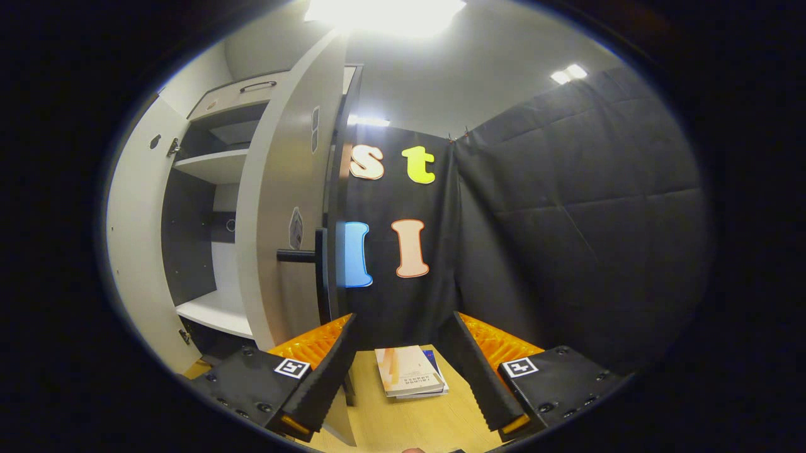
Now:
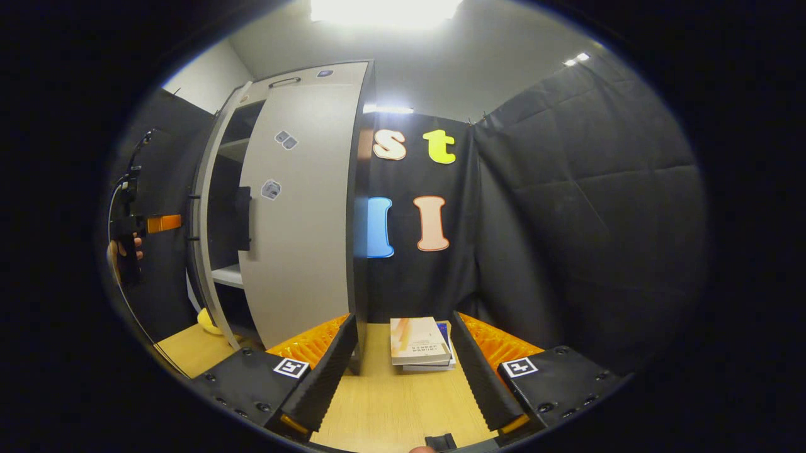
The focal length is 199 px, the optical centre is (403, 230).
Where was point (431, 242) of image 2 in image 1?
[411, 268]
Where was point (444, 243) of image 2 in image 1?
[424, 268]
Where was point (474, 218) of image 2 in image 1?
[453, 240]
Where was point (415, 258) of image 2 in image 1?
[394, 285]
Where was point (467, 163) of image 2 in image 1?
[446, 182]
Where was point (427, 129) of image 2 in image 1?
[406, 146]
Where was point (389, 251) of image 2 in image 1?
[367, 280]
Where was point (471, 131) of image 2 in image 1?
[451, 148]
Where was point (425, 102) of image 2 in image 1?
[404, 114]
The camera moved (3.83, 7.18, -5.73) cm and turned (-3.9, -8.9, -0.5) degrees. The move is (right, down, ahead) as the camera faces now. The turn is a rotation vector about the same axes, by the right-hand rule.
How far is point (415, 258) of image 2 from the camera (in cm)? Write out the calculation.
Same point in image 1: (394, 285)
Lens distortion: too large to triangulate
Depth ≈ 97.8 cm
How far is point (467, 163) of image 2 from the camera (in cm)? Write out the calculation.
Same point in image 1: (446, 182)
Lens distortion: too large to triangulate
Depth ≈ 110.2 cm
